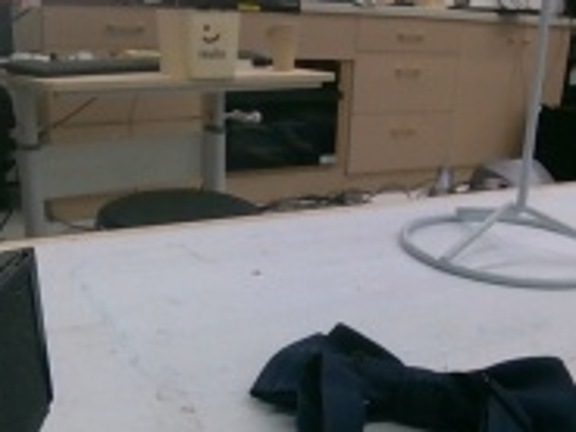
If I'm looking through this camera, how far away is the spot at (189, 170) in centimeters? Roughly is fine. Don't use digits. two hundred fifteen centimetres
How far away does the spot at (67, 29) sit from the point where this was shot in centimeters? Roughly is fine. Don't use digits. two hundred thirty-seven centimetres
Is the spot at (468, 48) out past 200 centimetres from the camera? yes
